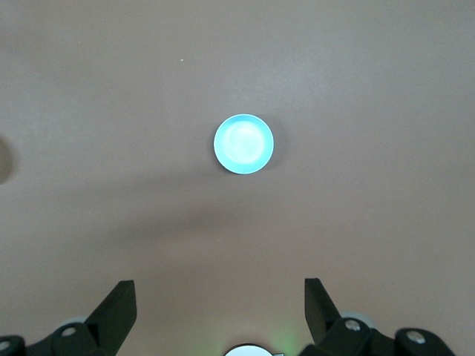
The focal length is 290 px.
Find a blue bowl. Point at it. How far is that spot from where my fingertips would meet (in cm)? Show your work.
Where the fingertips would meet: at (220, 283), depth: about 16.4 cm
Blue bowl: at (244, 143), depth: about 60.9 cm
Forward = object depth - fingertip depth = 60.9 - 16.4 = 44.5 cm
Right of the fingertips: about 2.2 cm
Down from the fingertips: about -13.5 cm
Distance = sqrt(forward^2 + right^2 + down^2) = sqrt(44.5^2 + 2.2^2 + (-13.5)^2) = 46.6 cm
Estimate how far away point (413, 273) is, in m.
0.674
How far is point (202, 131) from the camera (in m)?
0.616
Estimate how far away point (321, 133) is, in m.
0.614
